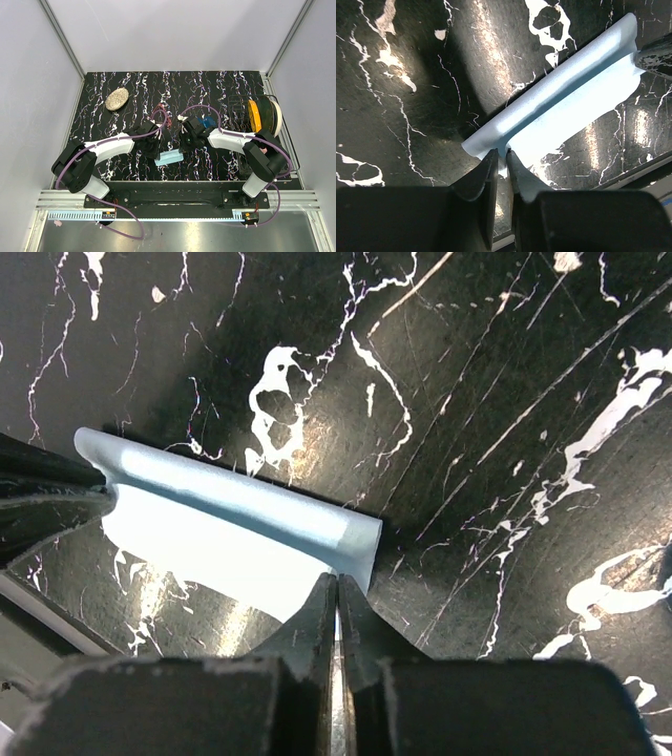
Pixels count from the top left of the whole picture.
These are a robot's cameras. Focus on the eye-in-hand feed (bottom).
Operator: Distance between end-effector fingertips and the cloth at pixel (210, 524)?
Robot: 6.1 centimetres.
